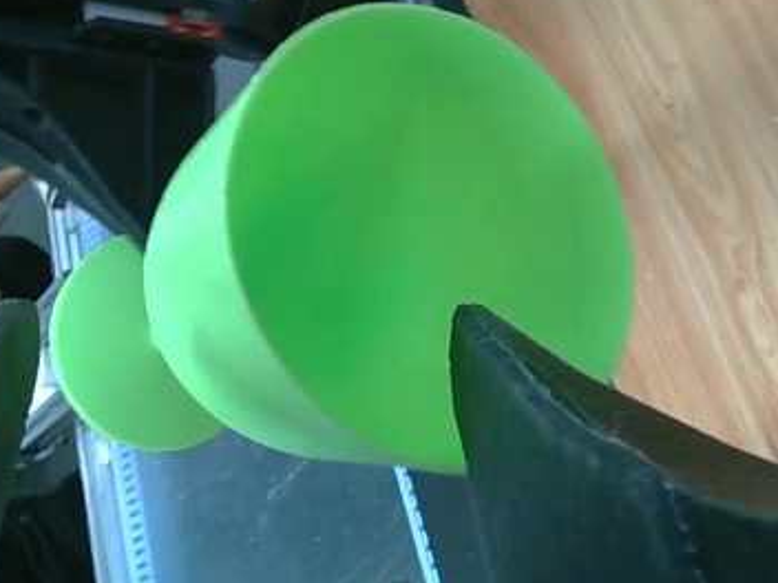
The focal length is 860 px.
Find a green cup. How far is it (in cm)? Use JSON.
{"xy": [401, 173], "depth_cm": 16.4}
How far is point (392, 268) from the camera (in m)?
0.163
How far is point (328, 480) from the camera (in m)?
0.568
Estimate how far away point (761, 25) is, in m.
0.363
